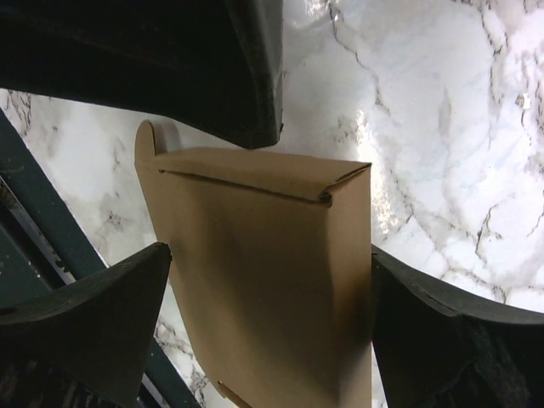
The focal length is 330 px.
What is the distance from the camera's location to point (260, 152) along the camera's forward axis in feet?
0.421

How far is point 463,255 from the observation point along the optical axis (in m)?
0.172

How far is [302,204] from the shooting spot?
0.289 feet

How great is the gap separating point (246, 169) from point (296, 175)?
0.061 ft

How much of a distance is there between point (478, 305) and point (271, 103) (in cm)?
6.6

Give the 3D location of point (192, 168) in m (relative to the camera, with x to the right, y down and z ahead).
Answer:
(-0.030, -0.014, 0.122)

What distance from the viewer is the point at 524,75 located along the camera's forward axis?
13.7 cm

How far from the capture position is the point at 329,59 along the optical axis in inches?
5.34

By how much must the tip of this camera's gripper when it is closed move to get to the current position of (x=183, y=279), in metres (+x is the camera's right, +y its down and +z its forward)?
(-0.038, 0.016, 0.014)

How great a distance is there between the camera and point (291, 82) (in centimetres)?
13.9

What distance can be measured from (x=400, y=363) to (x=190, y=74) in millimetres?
95

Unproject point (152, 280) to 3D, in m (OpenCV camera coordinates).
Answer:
(-0.047, 0.029, 0.129)

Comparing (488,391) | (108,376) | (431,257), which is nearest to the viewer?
(488,391)

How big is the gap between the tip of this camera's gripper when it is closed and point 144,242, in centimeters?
6.6

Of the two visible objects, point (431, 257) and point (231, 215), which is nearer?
point (231, 215)

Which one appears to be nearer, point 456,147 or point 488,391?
point 488,391

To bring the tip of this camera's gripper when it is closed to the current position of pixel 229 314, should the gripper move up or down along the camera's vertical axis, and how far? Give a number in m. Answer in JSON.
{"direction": "down", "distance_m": 0.026}

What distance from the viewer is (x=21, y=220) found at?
17.2cm

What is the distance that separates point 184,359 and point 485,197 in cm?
19.2

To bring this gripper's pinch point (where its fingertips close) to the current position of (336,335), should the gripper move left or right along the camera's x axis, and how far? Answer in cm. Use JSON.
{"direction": "right", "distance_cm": 2.5}

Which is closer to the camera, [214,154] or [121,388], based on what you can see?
[121,388]

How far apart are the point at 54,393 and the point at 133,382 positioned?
41mm

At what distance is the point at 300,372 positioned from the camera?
0.121m

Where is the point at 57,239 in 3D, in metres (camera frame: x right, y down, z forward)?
(-0.115, 0.018, 0.175)

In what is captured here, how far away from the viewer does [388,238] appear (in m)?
0.169

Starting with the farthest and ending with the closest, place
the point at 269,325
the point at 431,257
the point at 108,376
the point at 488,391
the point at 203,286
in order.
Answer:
1. the point at 431,257
2. the point at 203,286
3. the point at 269,325
4. the point at 108,376
5. the point at 488,391

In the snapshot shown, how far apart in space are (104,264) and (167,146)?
0.077 metres
